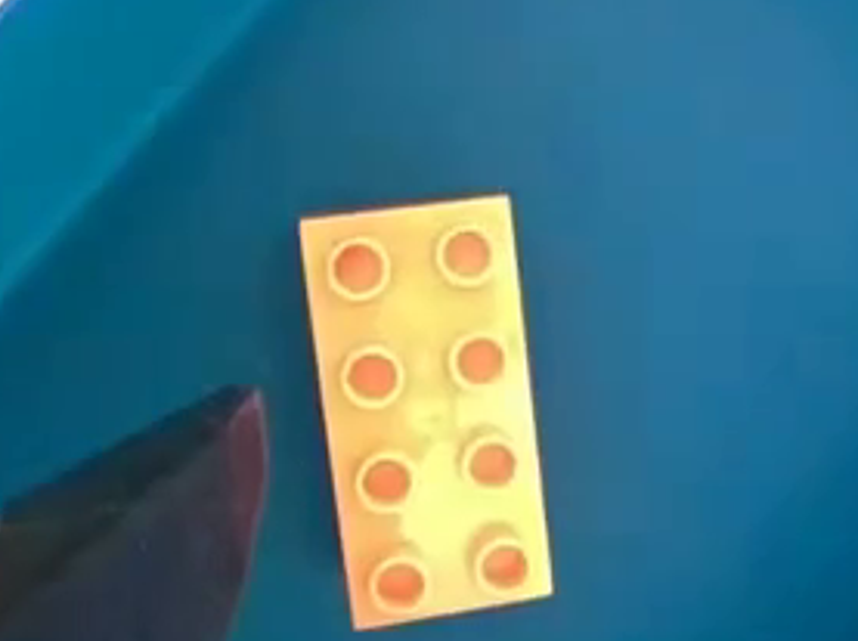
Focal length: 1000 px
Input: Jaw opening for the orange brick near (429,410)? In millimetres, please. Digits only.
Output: 31
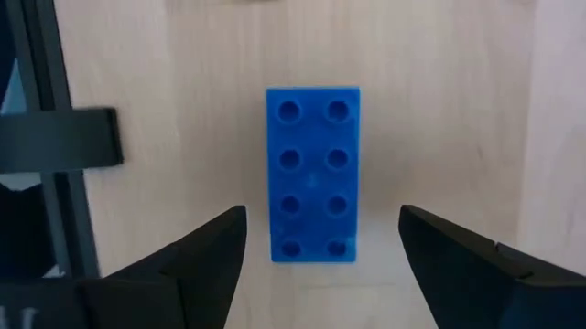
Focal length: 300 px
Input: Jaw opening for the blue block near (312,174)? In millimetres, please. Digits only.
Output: 32
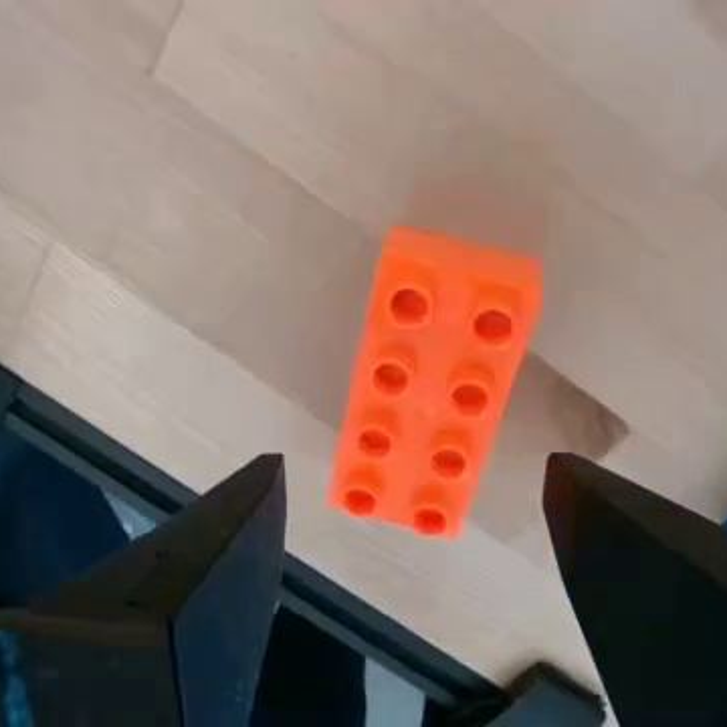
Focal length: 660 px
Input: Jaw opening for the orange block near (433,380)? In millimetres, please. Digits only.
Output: 32
